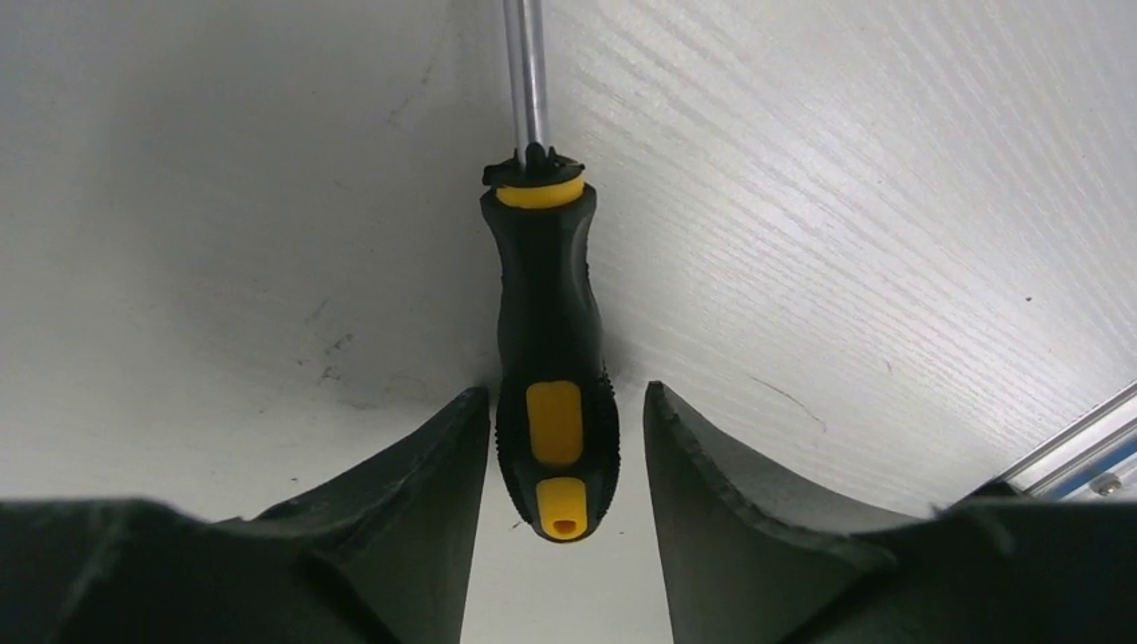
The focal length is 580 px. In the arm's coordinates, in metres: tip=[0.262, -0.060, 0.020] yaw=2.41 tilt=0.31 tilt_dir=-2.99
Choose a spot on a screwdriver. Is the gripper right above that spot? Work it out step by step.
Screwdriver: pixel (558, 423)
Spot straight below the gripper: (556, 386)
Offset right in the image ≈ -0.003 m
Offset up in the image ≈ 0.007 m, after correcting for the viewing angle (in raw pixels, the point is below the landing spot)
Image right, in the arm's axes = (cos(yaw), sin(yaw)) = (cos(2.41), sin(2.41)) = (-0.744, 0.668)
Image up, in the arm's axes = (-sin(yaw), cos(yaw)) = (-0.668, -0.744)
Move = offset right × image right + offset up × image up = -0.003 × (-0.744, 0.668) + 0.007 × (-0.668, -0.744) = (-0.002, -0.007) m
Target = tip + move = (0.262, -0.060) + (-0.002, -0.007) = (0.260, -0.067) m
Distance to move = √((-0.002)² + (-0.007)²) = 0.007 m
Lined up (within 0.02 m)? 0.007 < 0.02, so yes
